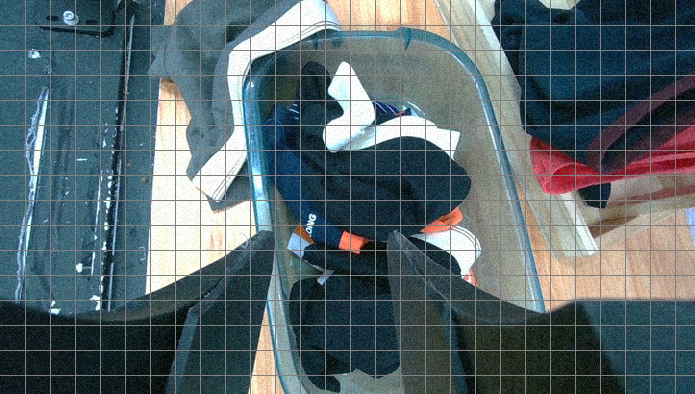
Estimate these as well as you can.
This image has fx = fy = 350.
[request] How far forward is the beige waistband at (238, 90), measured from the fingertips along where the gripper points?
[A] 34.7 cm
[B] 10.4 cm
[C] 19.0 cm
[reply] [C]
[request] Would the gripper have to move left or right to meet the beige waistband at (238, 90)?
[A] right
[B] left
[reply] [B]
